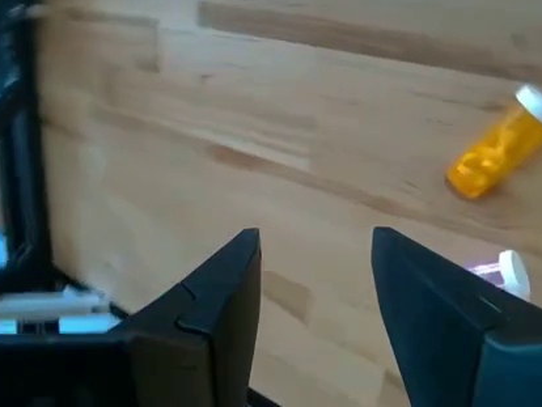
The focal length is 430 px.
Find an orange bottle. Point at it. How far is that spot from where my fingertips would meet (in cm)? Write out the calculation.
Where the fingertips would meet: pixel (325, 245), depth ~ 10.9 cm
Orange bottle: pixel (507, 144), depth ~ 22.6 cm
Ahead = object depth - fingertip depth = 22.6 - 10.9 = 11.7 cm
Right of the fingertips ~ 10.8 cm
Down from the fingertips ~ -3.3 cm
Total distance = sqrt(ahead**2 + right**2 + down**2) = sqrt(11.7**2 + 10.8**2 + (-3.3)**2) = 16.3 cm
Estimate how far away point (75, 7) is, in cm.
39.5
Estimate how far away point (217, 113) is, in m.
0.339
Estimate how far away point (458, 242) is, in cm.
26.6
